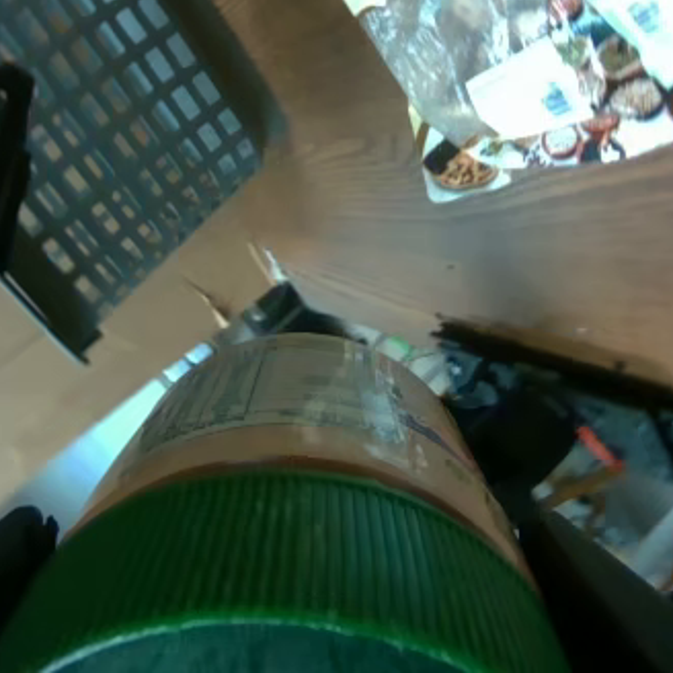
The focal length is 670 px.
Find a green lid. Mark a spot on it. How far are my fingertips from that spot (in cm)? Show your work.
Where the fingertips would meet: at (302, 544), depth ~ 9.5 cm
Green lid: at (253, 569), depth ~ 6.1 cm
Forward = object depth - fingertip depth = 6.1 - 9.5 = -3.4 cm
Right of the fingertips ~ -0.4 cm
Down from the fingertips ~ -1.0 cm
Straight-line distance = sqrt(forward**2 + right**2 + down**2) = sqrt((-3.4)**2 + (-0.4)**2 + (-1.0)**2) = 3.6 cm
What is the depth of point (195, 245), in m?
0.970
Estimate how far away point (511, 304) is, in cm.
50.9
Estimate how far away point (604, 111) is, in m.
0.288
